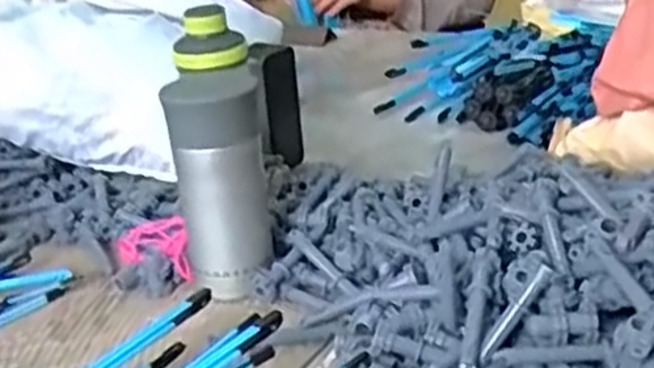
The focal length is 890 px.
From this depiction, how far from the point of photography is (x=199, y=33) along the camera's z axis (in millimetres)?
837

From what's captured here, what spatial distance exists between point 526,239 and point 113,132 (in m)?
0.486

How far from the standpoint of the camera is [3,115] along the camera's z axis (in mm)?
968

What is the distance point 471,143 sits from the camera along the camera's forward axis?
1026 millimetres

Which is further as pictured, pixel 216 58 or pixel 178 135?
pixel 216 58

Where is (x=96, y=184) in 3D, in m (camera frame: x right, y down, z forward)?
(-0.236, 0.000, 0.908)

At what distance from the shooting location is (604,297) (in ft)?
1.788

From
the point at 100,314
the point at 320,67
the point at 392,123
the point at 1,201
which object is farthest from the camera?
the point at 320,67

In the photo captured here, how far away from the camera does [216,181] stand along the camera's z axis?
677 mm

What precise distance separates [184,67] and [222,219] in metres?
0.208

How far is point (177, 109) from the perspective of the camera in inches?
25.90

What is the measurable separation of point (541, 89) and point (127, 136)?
461mm

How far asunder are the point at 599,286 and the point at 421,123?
55.0 cm

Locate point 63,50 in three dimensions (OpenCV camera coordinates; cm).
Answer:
(-27.6, -14.0, 93.5)

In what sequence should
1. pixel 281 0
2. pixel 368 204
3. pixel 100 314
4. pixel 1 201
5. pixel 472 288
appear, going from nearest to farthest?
pixel 472 288 → pixel 100 314 → pixel 368 204 → pixel 1 201 → pixel 281 0

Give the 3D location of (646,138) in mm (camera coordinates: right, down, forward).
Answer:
(281, -40, 781)

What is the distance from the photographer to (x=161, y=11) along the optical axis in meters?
1.058

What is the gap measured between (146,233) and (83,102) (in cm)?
20.3

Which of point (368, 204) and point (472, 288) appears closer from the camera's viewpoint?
point (472, 288)

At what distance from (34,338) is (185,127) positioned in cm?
20.3

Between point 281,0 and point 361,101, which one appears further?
point 281,0

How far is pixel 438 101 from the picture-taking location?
3.592 feet

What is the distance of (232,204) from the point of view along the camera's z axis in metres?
0.686
